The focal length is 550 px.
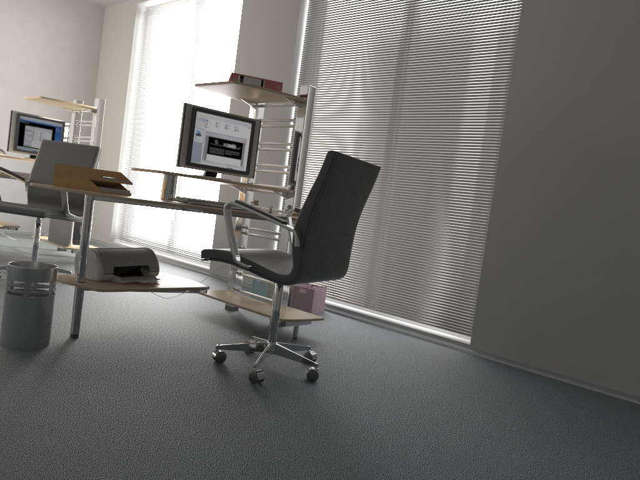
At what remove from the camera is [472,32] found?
12.4 ft

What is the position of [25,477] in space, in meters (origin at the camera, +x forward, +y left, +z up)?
(1.45, 0.77, -0.62)

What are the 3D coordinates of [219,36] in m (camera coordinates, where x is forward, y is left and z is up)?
(5.69, 1.04, 2.09)

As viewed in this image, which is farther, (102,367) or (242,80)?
(242,80)

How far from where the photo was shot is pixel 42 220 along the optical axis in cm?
694

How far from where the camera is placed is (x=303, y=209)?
236 centimetres

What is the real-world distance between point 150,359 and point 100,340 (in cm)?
36

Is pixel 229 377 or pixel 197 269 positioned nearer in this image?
pixel 229 377

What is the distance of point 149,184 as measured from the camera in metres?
6.38

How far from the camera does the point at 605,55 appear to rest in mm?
3160

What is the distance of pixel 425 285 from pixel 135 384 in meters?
2.28

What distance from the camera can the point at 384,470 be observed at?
1.77 meters

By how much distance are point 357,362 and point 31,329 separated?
161 centimetres

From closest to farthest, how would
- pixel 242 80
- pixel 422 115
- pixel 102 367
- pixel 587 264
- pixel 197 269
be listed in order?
pixel 102 367, pixel 587 264, pixel 242 80, pixel 422 115, pixel 197 269

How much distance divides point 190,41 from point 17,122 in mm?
1977

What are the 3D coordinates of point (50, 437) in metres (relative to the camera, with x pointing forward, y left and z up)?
(1.69, 0.82, -0.60)

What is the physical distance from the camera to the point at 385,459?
1852mm

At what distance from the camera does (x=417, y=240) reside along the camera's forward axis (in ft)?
13.1

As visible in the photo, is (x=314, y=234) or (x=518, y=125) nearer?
(x=314, y=234)

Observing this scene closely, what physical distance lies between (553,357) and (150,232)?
476 centimetres

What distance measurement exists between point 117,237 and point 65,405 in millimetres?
5207

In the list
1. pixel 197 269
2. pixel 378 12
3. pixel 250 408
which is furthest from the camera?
pixel 197 269

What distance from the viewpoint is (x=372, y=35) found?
14.3 feet
